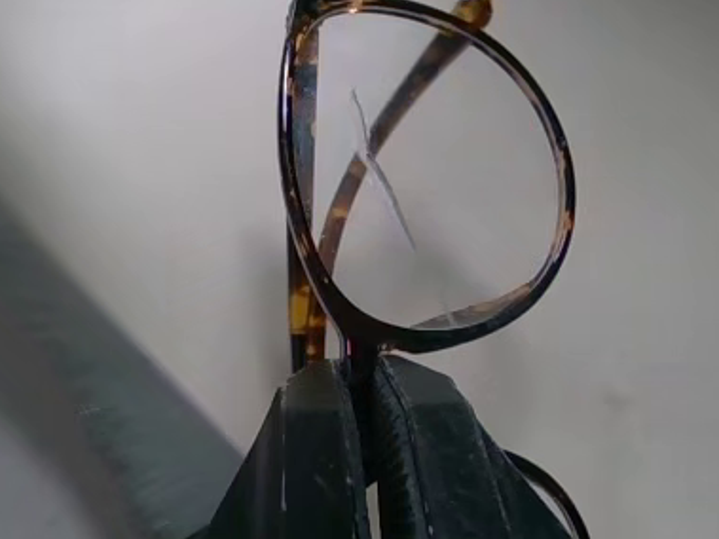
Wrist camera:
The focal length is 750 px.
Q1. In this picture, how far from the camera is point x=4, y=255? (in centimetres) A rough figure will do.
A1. 15 centimetres

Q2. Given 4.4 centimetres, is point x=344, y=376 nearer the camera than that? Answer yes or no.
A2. no

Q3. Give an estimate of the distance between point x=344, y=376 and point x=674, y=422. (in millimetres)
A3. 68 millimetres

